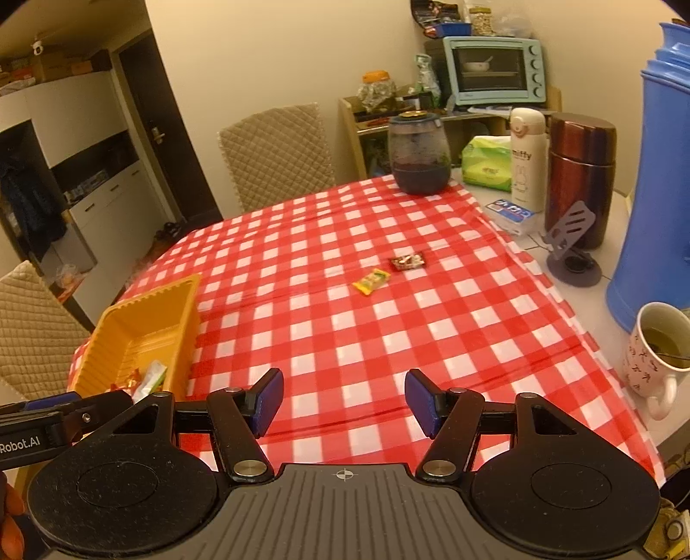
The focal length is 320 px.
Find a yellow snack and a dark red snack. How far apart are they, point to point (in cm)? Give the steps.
Yellow snack: pixel (371, 281), depth ≈ 43.9 cm
Dark red snack: pixel (406, 262), depth ≈ 45.3 cm
Offset in the image plane ≈ 5.9 cm
Depth offset = 45.3 − 43.9 = 1.4 cm
Total distance = √(offset in the image plane² + depth offset²) = √(5.9² + 1.4²) = 6.1 cm
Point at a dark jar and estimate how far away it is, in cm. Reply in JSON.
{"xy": [418, 151], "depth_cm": 57.0}
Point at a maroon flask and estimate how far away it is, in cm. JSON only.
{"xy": [580, 172], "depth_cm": 34.0}
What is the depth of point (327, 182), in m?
1.300
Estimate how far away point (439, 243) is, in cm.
48.4
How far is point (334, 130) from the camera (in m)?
1.366
